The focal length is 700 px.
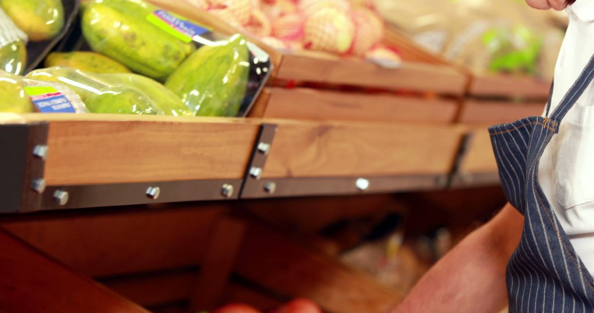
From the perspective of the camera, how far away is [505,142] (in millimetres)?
1135

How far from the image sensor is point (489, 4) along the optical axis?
2.89m

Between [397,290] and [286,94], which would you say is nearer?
[286,94]

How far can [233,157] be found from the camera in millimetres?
1321

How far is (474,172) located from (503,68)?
480 millimetres

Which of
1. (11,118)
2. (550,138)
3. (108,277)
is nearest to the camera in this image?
(11,118)

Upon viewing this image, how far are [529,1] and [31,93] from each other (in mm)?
736

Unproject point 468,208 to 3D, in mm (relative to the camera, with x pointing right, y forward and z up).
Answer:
(765, 3141, -235)

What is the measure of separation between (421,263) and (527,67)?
0.82 m

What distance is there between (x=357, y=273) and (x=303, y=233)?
1.52 feet

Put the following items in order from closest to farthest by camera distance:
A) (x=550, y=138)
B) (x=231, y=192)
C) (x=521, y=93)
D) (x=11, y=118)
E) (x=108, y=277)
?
(x=11, y=118) < (x=550, y=138) < (x=231, y=192) < (x=108, y=277) < (x=521, y=93)

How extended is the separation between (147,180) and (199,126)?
5.0 inches

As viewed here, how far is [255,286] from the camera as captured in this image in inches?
81.5

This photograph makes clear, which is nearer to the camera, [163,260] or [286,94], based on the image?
[286,94]

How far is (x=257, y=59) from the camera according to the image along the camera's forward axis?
1.40 meters

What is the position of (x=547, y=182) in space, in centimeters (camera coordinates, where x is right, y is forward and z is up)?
(40, 113, -4)

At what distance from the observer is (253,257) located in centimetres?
205

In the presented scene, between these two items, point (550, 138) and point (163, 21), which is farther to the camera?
point (163, 21)

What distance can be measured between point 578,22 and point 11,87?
2.83 ft

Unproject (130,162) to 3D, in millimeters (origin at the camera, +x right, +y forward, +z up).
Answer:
(-263, 1110, -9)

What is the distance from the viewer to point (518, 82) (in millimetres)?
2322

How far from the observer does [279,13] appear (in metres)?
1.83

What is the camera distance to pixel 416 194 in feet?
9.72
